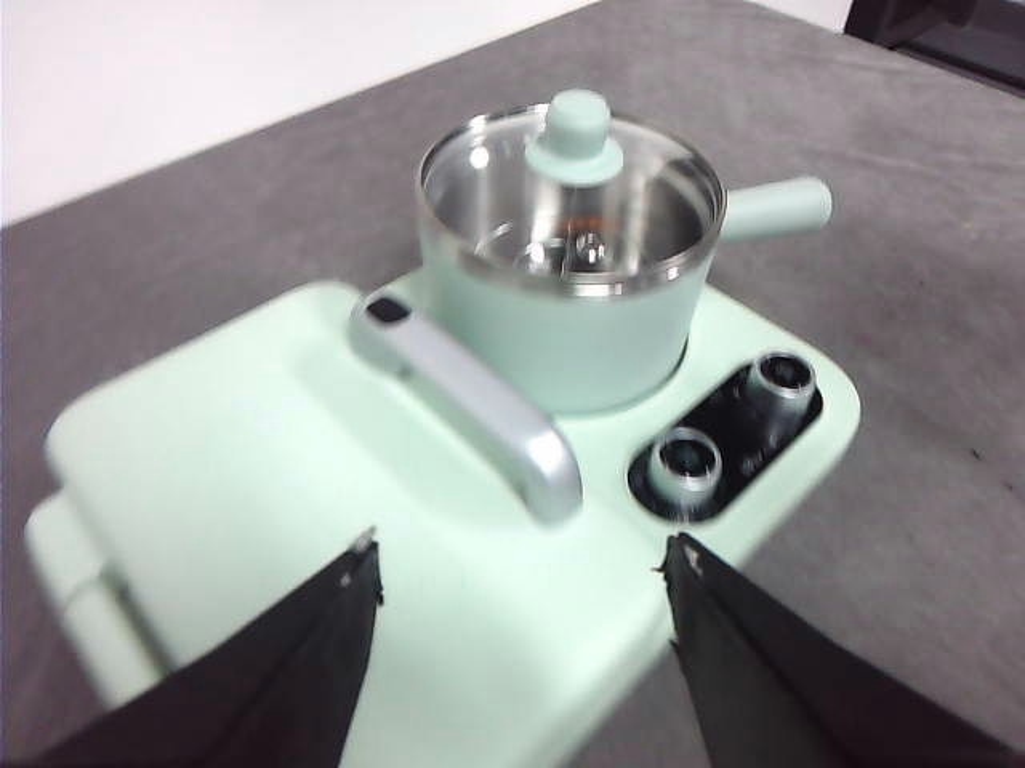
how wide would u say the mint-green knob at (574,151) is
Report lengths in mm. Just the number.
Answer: 42
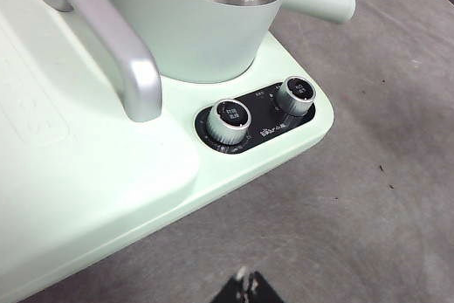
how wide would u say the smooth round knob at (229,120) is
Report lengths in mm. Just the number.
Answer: 32
